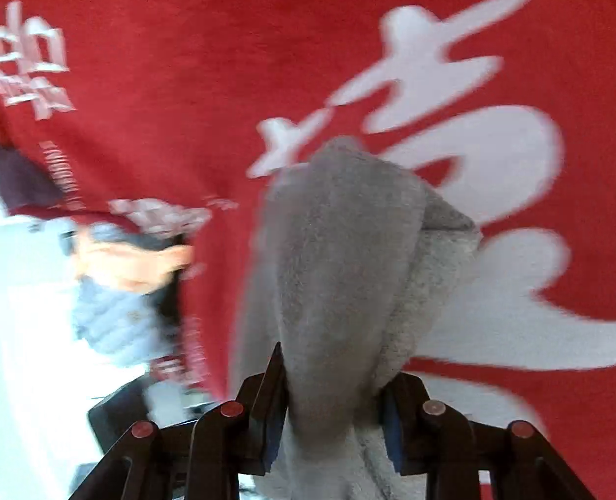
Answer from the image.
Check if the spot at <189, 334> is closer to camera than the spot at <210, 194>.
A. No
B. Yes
A. No
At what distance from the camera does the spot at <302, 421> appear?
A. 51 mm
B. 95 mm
B. 95 mm
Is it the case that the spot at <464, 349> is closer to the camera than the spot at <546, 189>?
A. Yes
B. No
B. No
